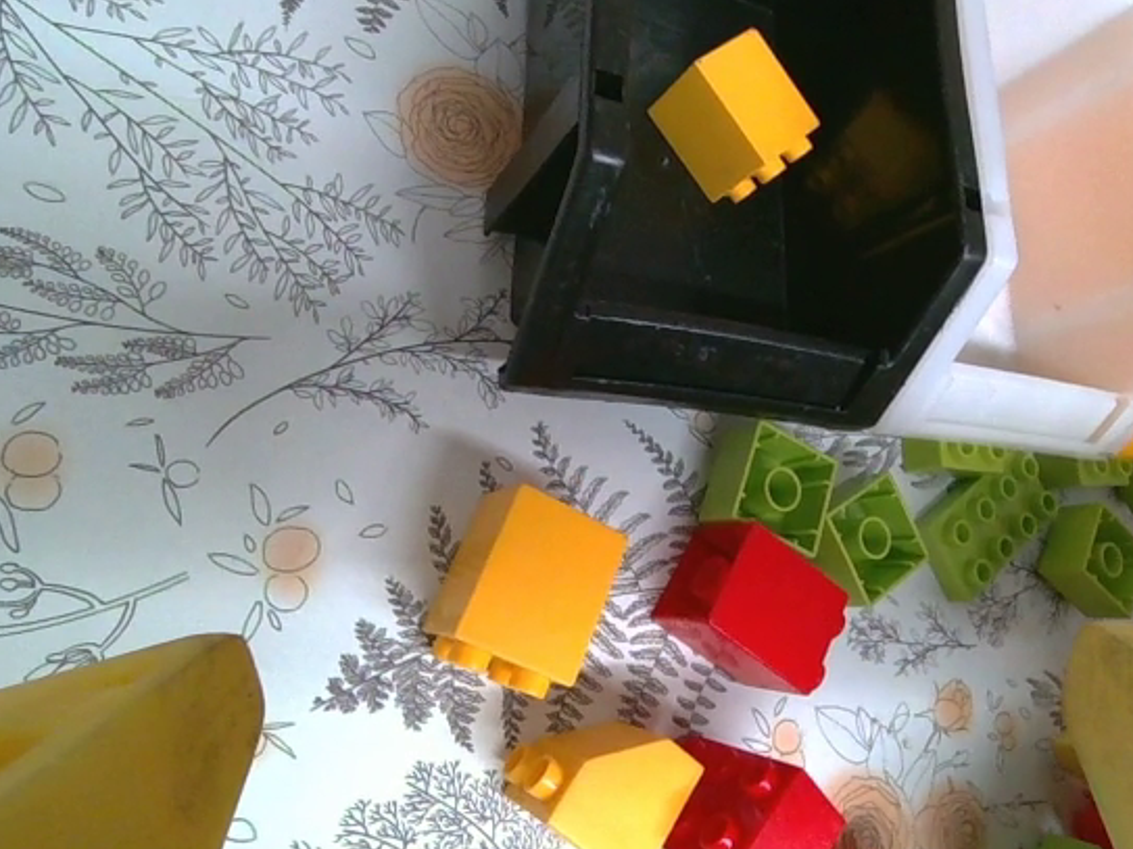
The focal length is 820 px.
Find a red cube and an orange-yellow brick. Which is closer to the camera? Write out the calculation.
Red cube: pixel (748, 601), depth ≈ 21.7 cm
Orange-yellow brick: pixel (516, 612), depth ≈ 18.6 cm
Comparison: 18.6 < 21.7
Closer to the camera: orange-yellow brick
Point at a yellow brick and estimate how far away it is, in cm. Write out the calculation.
Pixel: (733, 115)
Edge pixels: (681, 157), (789, 82)
Size in pixels = √((789 - 681)² + (157 - 82)²) = 131 px
Actual size ≈ 4.2 cm
Distance from the camera = focal length × actual size / size in pixels = 820 × 4.2 / 131 = 26.3 cm
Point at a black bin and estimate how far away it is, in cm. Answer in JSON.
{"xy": [793, 303], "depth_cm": 28.1}
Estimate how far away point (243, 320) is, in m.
0.202
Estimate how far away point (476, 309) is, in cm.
23.3
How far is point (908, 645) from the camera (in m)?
0.279
